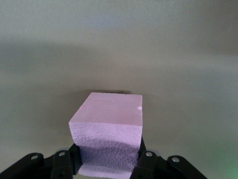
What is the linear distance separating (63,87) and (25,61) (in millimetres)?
51

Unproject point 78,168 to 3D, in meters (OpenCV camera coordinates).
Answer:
(-0.037, 0.068, 0.126)

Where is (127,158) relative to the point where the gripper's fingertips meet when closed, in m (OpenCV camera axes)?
(0.017, -0.004, -0.040)

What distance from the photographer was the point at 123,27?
0.159 m

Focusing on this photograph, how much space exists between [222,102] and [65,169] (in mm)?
210

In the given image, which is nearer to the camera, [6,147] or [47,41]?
[47,41]

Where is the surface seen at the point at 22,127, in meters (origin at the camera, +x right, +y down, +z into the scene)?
(-0.142, 0.053, 0.207)

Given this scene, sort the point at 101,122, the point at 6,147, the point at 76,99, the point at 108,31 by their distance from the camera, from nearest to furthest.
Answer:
the point at 101,122 → the point at 108,31 → the point at 76,99 → the point at 6,147

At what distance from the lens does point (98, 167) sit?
13.0 centimetres

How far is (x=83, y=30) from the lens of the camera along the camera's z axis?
0.523 ft

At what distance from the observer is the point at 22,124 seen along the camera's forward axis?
0.204 metres

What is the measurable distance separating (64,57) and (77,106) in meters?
0.067

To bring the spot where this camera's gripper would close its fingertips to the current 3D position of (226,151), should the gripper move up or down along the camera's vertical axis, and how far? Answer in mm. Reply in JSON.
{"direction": "down", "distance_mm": 37}

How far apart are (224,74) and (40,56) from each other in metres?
0.228

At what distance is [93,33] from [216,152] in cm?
26.2

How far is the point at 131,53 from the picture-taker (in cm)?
17.0

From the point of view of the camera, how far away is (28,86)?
0.183m

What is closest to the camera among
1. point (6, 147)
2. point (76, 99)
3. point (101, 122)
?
point (101, 122)

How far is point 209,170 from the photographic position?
25.1 cm

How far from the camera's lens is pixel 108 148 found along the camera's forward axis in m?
0.122

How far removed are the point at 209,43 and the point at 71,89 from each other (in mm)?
177

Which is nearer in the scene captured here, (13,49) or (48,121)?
(13,49)

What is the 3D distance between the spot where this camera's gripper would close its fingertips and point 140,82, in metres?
0.084

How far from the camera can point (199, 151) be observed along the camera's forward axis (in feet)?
0.768

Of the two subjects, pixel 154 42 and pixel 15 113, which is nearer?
pixel 154 42

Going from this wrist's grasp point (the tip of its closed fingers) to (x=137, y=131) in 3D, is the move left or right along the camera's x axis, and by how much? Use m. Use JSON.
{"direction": "right", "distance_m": 0.024}

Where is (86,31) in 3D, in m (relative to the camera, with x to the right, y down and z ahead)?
(-0.038, -0.066, 0.160)
